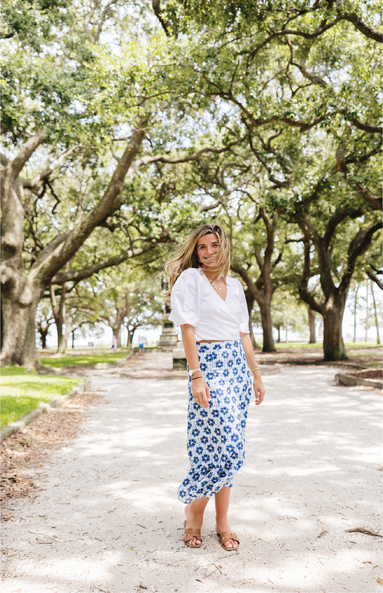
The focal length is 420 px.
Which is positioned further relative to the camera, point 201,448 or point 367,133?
point 367,133

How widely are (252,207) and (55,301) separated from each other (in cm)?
1231

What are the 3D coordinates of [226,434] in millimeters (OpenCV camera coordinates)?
(224, 880, 2707)

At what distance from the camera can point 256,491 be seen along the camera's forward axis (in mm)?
3729

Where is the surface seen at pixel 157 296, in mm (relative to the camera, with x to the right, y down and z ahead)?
(-3583, 0, 45031)

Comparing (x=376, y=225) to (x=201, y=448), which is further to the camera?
(x=376, y=225)

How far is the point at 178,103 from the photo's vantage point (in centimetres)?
1172

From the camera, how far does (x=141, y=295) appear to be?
1777 inches

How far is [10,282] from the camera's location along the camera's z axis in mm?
12406

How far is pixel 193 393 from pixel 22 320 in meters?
11.1

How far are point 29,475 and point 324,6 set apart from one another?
30.9 feet

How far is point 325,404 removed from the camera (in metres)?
7.89

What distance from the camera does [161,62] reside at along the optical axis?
9.05 metres

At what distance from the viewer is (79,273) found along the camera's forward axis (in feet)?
49.1

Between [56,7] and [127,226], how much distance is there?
7.07 m

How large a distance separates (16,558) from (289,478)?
2.46 m

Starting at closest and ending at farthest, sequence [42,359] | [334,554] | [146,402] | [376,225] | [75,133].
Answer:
[334,554], [146,402], [75,133], [376,225], [42,359]

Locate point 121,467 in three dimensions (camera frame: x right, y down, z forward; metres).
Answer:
(-0.75, 1.82, 4.51)

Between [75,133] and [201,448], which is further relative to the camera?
[75,133]

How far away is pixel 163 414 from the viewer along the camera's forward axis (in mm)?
7480

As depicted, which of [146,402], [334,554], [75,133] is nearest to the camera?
[334,554]

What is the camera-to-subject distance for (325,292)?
16609 millimetres

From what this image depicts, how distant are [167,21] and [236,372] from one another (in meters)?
9.70
